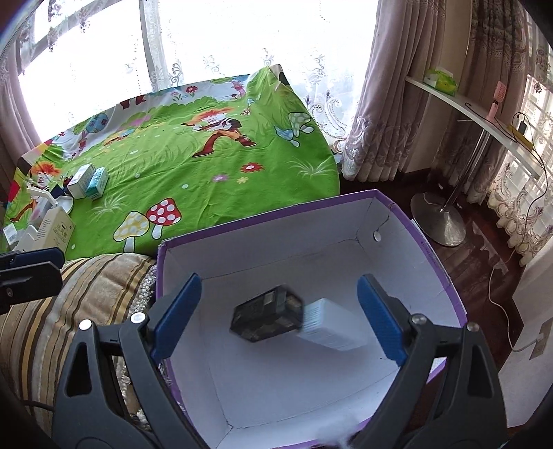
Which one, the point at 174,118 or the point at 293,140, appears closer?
the point at 293,140

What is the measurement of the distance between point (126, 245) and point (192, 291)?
0.671 ft

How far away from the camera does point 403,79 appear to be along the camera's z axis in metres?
0.653

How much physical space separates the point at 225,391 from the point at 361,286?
24.1 cm

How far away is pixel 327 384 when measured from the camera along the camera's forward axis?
0.205 metres

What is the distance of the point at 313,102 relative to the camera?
885 millimetres

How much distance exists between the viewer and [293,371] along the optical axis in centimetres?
21.9

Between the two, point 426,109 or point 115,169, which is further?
point 426,109

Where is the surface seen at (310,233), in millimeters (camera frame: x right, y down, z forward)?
(43, 26, 301)

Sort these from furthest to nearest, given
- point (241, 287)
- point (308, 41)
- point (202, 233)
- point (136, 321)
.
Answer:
point (308, 41) > point (241, 287) > point (202, 233) > point (136, 321)

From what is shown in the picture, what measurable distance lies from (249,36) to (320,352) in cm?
91.1

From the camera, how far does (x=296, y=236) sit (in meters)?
0.296

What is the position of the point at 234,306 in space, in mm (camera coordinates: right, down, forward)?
(-66, 131, 280)

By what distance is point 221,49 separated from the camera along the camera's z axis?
1.889ft

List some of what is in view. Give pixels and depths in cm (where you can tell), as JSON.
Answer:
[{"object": "lace-curtained window", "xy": [221, 45]}, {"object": "black box", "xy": [266, 318]}, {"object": "green cartoon sheet", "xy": [207, 166], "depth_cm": 33.4}, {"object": "purple box", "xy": [446, 276], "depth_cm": 18.6}]

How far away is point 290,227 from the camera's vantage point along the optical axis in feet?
0.901

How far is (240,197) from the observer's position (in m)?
0.280

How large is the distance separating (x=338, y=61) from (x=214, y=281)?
3.029ft
